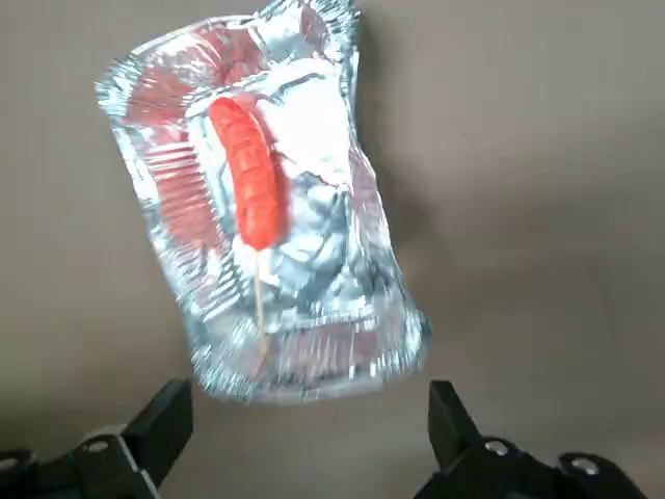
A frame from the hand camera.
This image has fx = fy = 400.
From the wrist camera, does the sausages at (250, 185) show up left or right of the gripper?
The answer is left.

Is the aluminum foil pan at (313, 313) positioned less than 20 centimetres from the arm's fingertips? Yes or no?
yes

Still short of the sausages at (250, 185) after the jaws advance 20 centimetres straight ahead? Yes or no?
no

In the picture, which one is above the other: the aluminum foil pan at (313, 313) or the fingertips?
The aluminum foil pan at (313, 313) appears above the fingertips in the picture.

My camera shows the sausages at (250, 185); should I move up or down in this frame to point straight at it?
Should be up.

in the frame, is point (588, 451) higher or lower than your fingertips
In the frame, point (588, 451) appears lower than the fingertips.

